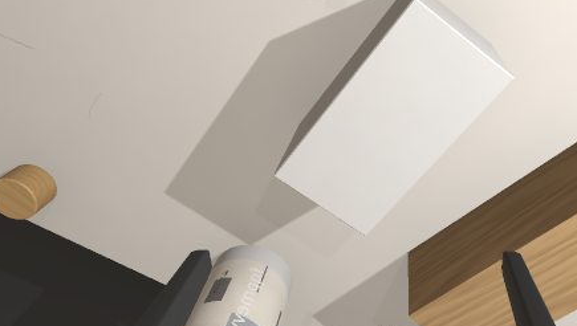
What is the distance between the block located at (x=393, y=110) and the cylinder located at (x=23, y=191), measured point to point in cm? about 24.9 centimetres
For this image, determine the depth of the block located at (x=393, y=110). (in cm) about 21.2 centimetres
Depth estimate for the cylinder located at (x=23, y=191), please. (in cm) about 34.2 centimetres
